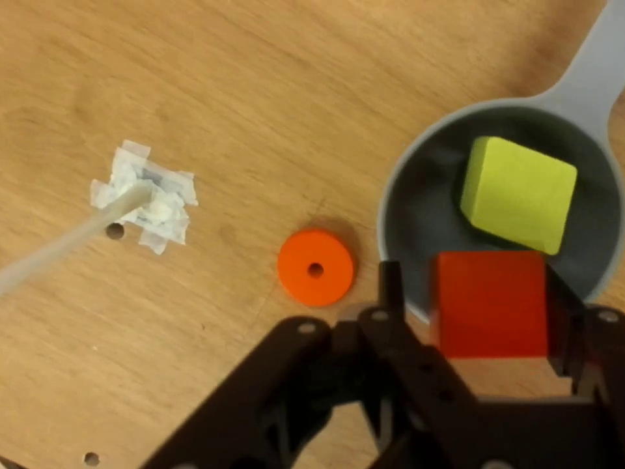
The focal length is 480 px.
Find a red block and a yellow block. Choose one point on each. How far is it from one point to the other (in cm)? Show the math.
Red block: at (491, 306), depth ≈ 15.2 cm
Yellow block: at (523, 196), depth ≈ 15.9 cm
Gap across the image ≈ 3.8 cm
Depth gap = 15.9 - 15.2 = 0.7 cm
Total distance = sqrt(gap across the image^2 + depth gap^2) = sqrt(3.8^2 + 0.7^2) = 3.9 cm
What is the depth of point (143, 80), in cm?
21.4
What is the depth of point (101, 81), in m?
0.215
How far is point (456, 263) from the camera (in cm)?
15.6
